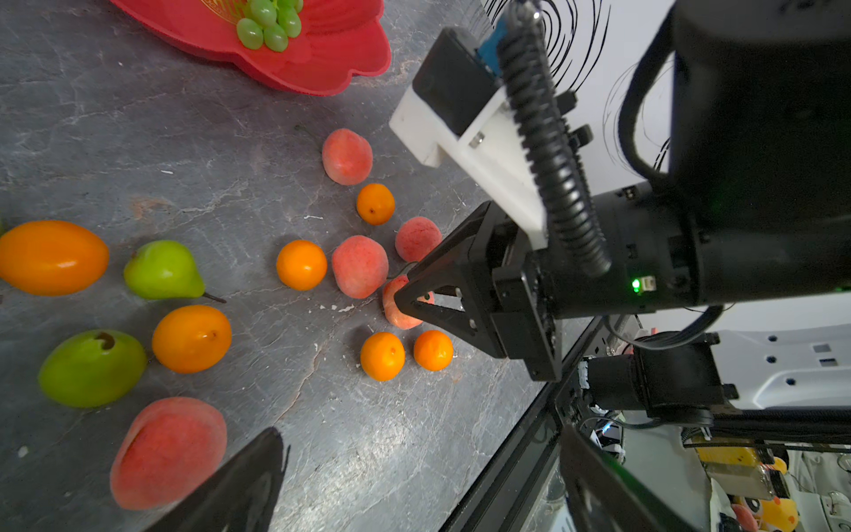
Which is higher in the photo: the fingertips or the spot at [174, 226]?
The spot at [174, 226]
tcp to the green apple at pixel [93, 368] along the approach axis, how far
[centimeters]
3.0 cm
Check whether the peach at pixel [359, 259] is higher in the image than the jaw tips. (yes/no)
Yes
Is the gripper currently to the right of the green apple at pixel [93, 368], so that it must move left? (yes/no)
Yes
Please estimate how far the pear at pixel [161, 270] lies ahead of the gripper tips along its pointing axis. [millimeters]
71 mm
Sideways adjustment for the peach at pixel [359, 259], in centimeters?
4.4 cm to the left
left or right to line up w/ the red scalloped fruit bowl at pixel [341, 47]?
Left
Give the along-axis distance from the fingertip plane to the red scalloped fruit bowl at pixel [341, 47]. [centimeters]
28.8 cm
